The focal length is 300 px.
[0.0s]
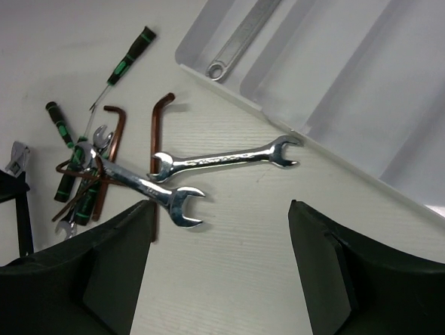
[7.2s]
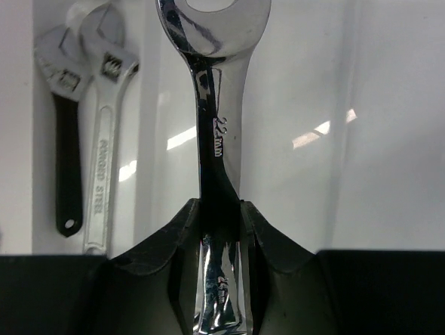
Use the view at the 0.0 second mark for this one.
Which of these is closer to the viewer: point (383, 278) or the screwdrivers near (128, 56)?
Point (383, 278)
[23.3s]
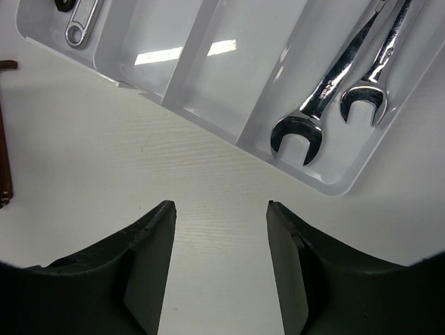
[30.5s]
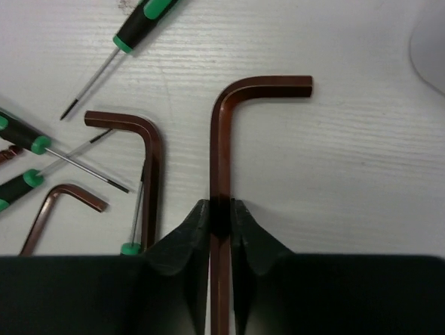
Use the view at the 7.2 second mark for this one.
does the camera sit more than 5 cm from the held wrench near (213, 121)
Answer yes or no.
Yes
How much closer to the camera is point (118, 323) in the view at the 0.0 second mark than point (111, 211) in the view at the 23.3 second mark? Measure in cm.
25.2 cm
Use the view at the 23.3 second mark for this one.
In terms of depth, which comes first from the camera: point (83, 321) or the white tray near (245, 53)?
Point (83, 321)
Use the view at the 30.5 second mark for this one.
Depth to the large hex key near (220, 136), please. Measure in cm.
About 14.3 cm
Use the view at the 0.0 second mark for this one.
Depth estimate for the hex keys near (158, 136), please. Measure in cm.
About 37.8 cm
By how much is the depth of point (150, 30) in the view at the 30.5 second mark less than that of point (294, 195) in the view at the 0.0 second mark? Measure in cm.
16.7 cm
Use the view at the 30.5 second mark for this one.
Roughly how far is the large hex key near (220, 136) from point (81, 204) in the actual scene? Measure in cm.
About 8.4 cm
